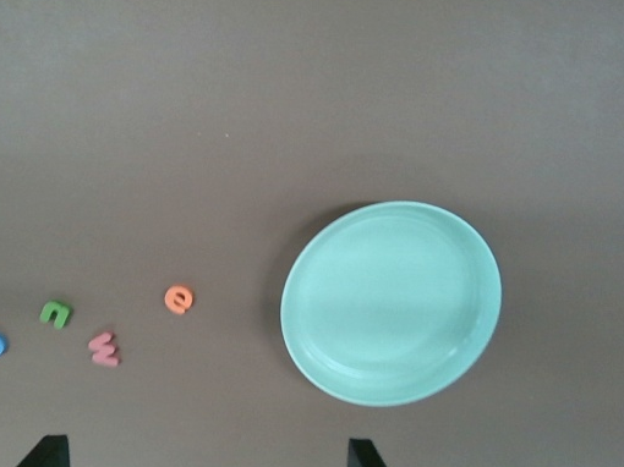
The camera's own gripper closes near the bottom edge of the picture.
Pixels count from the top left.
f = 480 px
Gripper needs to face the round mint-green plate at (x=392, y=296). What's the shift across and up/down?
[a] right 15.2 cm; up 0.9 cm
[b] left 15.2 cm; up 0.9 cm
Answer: [a]
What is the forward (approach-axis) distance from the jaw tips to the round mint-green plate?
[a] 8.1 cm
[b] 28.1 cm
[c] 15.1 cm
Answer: [b]
